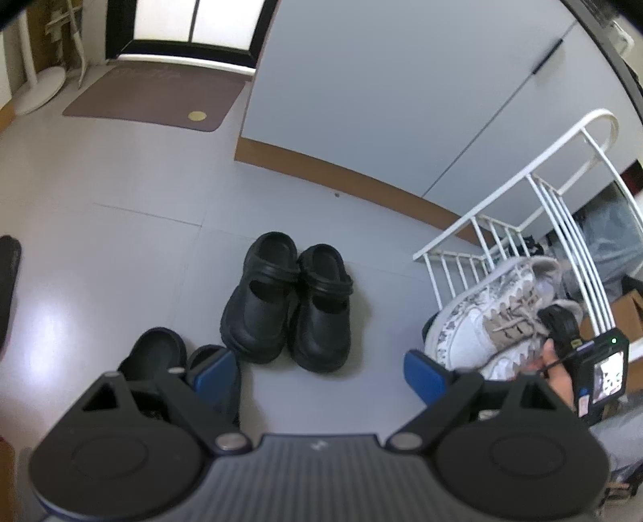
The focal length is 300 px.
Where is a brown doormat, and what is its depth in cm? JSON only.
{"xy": [186, 96], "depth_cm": 74.7}
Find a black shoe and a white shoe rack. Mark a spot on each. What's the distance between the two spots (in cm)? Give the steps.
Black shoe: at (255, 314), depth ≈ 45.9 cm
White shoe rack: at (507, 236), depth ≈ 63.9 cm
Difference across the image ≈ 60.2 cm
Depth difference = 63.9 - 45.9 = 18.0 cm
Total distance = √(difference across the image² + depth difference²) = √(60.2² + 18.0²) = 62.8 cm
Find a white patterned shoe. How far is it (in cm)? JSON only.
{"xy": [490, 318], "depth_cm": 34.2}
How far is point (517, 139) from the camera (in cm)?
51.6
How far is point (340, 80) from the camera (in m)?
0.474
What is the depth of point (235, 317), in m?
0.462
